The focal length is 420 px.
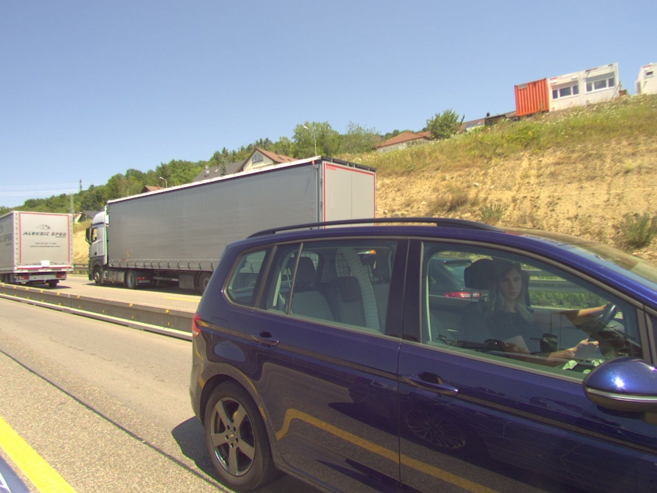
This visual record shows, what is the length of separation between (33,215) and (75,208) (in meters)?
1.62

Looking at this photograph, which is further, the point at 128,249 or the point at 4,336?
the point at 128,249

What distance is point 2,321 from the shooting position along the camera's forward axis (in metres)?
9.89

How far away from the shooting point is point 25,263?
686 inches

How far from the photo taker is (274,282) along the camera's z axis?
3.82 meters

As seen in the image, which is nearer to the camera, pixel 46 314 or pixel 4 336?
pixel 4 336

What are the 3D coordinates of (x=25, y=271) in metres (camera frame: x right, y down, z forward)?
(-12.64, 1.02, 17.65)

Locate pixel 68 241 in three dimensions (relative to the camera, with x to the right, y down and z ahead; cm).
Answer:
(-1161, -21, 1890)

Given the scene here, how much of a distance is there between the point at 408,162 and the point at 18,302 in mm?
21715

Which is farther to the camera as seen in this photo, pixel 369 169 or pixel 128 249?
pixel 128 249

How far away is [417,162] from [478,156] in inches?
181

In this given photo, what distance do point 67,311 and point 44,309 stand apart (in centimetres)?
190

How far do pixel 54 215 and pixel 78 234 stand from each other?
121 centimetres

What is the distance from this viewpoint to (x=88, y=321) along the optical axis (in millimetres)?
9822

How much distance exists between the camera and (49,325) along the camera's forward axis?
932cm

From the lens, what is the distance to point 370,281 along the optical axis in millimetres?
3240

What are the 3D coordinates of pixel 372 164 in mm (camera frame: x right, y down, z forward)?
(1254, -2236, 11835)

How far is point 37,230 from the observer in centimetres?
1802

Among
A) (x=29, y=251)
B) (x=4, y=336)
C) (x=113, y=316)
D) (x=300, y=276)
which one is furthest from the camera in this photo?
(x=29, y=251)

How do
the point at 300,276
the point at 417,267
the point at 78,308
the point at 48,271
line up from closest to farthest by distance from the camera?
the point at 417,267, the point at 300,276, the point at 78,308, the point at 48,271

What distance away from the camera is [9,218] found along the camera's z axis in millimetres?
18230

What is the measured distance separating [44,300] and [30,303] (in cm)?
103

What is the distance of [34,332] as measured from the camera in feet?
27.6
